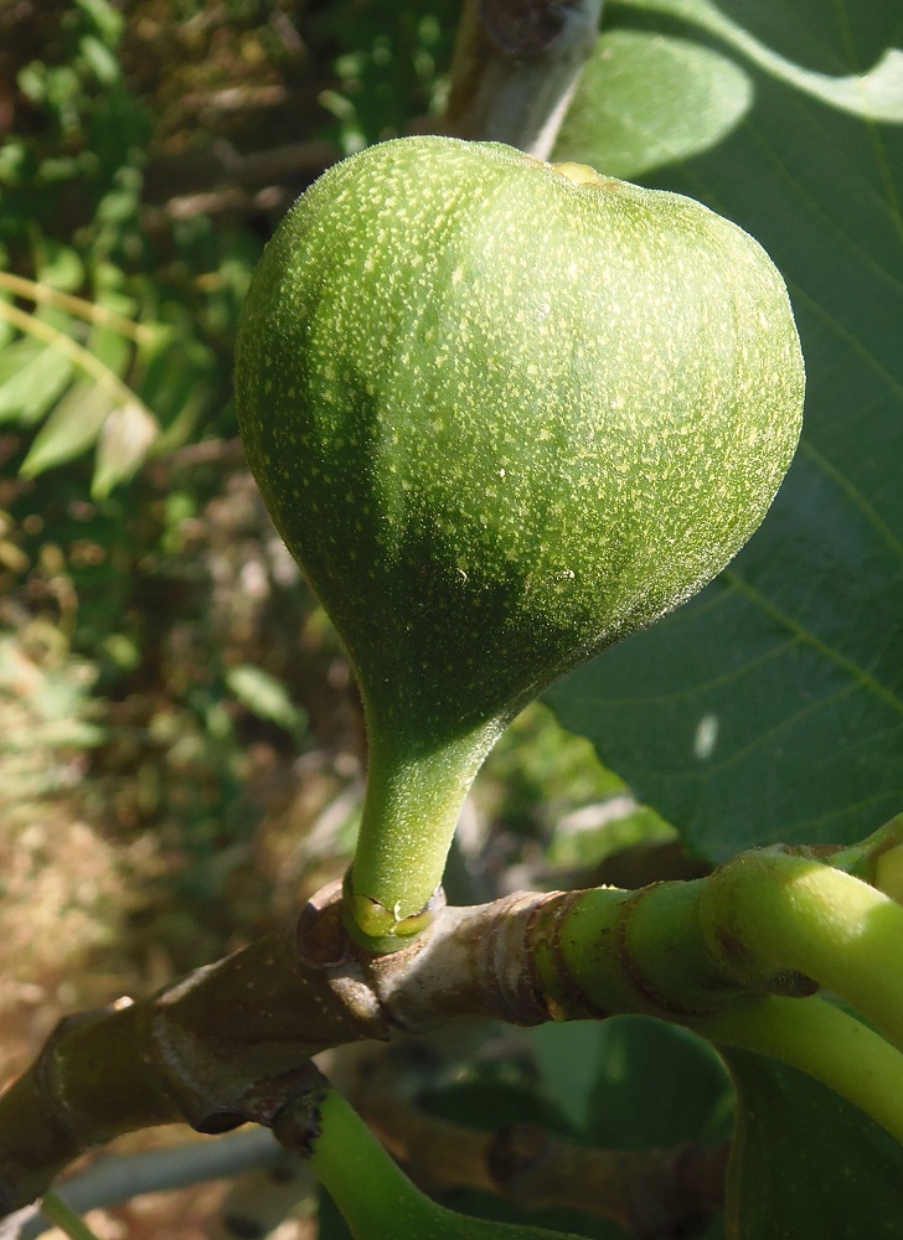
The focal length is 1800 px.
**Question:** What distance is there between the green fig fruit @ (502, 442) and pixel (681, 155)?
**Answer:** Close to 7.8cm.

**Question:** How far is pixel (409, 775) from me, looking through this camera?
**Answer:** Its depth is about 13.6cm.

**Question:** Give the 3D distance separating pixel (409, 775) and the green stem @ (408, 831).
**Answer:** They're about 0.4cm apart.

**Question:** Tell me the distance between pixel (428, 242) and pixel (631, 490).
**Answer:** roughly 2.1cm

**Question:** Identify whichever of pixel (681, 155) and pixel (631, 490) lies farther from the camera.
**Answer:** Pixel (681, 155) is deeper.

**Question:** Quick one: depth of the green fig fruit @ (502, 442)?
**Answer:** 11.8cm.

